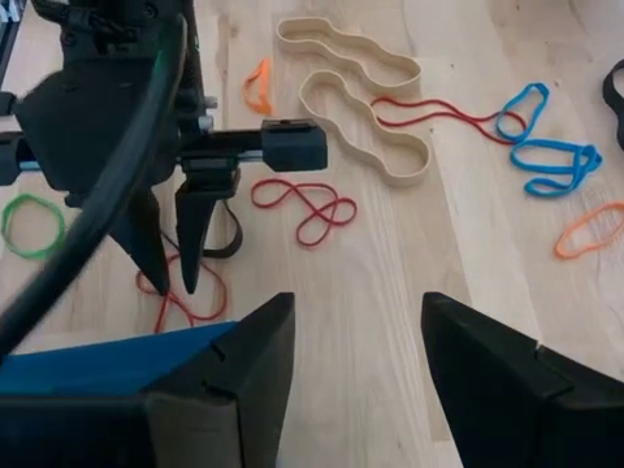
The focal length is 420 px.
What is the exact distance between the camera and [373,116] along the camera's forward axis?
1.245 feet

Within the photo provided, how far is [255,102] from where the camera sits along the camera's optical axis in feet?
1.338

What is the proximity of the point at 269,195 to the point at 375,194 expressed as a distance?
3.57 inches

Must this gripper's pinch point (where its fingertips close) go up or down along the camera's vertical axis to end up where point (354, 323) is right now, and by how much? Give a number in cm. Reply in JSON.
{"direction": "down", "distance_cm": 4.8}

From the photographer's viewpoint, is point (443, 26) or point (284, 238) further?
point (443, 26)

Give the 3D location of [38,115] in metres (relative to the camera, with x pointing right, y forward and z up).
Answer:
(-0.100, 0.154, 0.044)

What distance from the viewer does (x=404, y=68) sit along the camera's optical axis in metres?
0.416

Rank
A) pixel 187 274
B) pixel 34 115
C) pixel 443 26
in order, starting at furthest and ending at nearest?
pixel 443 26, pixel 187 274, pixel 34 115

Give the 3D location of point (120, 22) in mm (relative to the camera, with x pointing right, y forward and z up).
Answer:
(-79, 174, 87)

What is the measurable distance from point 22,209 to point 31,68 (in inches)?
6.79

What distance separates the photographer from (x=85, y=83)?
0.540 ft

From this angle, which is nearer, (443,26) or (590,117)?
(590,117)

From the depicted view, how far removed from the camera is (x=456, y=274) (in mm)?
329

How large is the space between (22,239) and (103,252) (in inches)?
2.86

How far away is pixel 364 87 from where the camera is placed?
16.16 inches

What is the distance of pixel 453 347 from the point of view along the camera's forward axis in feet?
0.281

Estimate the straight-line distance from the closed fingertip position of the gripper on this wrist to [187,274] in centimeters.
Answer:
16.1

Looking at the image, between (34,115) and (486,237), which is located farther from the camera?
(486,237)

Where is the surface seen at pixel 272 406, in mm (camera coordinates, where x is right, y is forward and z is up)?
(-7, 78, -32)

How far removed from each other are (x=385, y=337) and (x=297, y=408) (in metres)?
0.081

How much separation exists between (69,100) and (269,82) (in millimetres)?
283

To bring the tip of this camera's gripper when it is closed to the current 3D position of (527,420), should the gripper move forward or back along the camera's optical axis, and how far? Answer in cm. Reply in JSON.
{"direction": "back", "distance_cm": 4.8}

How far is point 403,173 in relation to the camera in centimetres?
36.9

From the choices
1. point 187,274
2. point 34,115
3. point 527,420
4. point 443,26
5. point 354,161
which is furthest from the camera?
point 443,26

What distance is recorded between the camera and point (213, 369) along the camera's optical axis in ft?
0.211

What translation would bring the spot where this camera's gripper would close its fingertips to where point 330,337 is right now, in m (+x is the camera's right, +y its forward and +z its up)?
(0.002, 0.203, -0.058)

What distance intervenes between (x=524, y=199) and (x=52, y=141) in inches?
13.40
